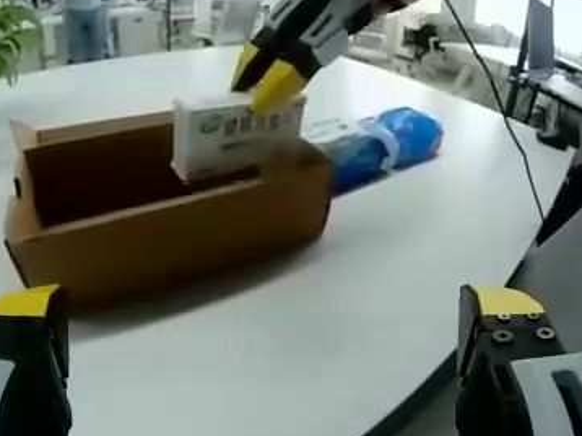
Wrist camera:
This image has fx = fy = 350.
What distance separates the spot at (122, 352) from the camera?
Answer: about 0.23 meters
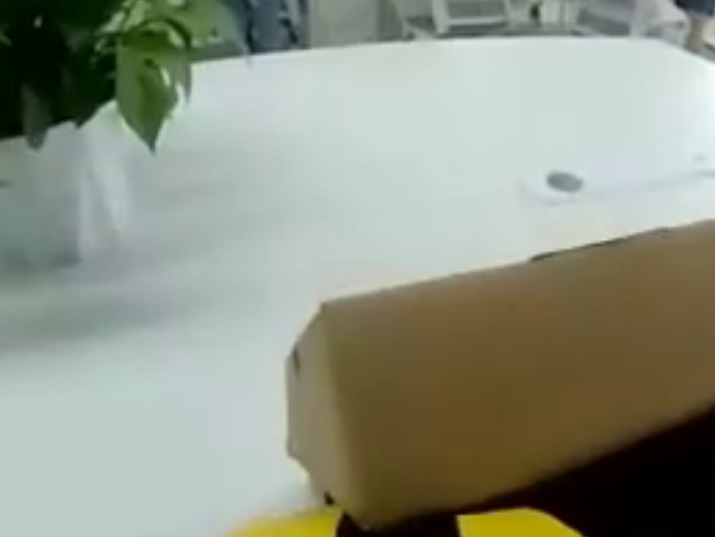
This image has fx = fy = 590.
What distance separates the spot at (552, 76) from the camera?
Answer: about 0.88 meters
